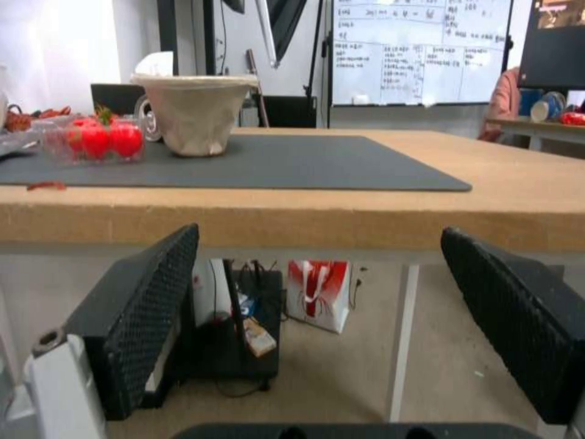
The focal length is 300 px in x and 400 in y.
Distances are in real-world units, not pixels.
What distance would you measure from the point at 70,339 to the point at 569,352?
109mm

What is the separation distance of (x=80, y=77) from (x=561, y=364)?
976mm

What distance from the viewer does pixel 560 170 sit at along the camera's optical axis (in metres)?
0.305

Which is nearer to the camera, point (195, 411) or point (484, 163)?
point (484, 163)

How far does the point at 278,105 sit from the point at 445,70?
1467mm

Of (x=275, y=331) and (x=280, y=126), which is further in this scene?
(x=280, y=126)

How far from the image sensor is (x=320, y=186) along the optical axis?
0.759 ft

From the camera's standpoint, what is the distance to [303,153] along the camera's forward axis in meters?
0.382

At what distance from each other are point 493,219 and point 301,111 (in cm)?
267.2

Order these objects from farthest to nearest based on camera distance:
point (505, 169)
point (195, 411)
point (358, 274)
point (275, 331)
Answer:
point (358, 274), point (275, 331), point (195, 411), point (505, 169)

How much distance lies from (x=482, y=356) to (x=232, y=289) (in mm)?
1105

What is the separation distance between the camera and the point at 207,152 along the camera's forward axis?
13.16 inches

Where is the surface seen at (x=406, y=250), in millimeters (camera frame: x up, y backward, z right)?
(-15, -188, 72)

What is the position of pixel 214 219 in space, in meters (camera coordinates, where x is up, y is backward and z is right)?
(0.001, -0.187, -0.050)

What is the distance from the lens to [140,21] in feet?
2.894

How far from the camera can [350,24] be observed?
2412 mm

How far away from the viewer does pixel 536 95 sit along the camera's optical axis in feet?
3.932

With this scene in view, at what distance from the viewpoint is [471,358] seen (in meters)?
1.282

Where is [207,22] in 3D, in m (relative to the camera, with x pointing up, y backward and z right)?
(0.635, -1.263, -0.367)

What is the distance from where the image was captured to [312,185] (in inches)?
9.12

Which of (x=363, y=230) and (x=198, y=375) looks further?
(x=198, y=375)

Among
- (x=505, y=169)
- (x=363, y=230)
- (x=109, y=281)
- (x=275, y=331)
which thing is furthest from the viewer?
(x=275, y=331)

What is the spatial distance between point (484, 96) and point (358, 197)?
9.837ft
